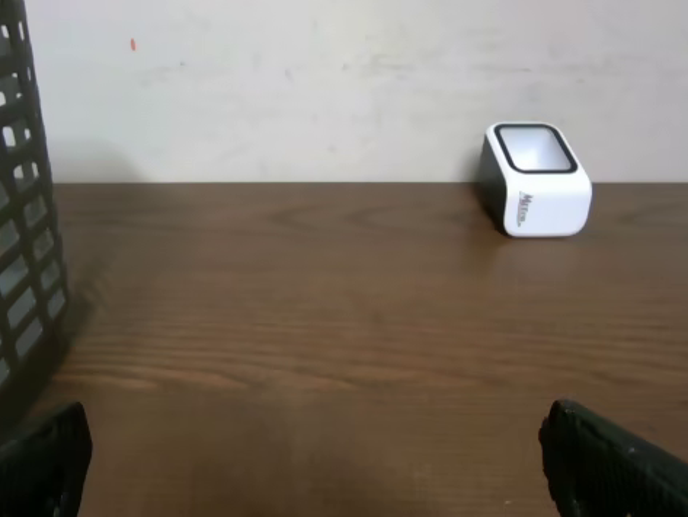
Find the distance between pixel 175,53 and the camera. Approx. 509 millimeters
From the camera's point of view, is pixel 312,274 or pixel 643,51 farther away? Pixel 643,51
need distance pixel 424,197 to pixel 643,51 Approx. 292 millimeters
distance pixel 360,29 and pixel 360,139 Approx. 122 millimeters
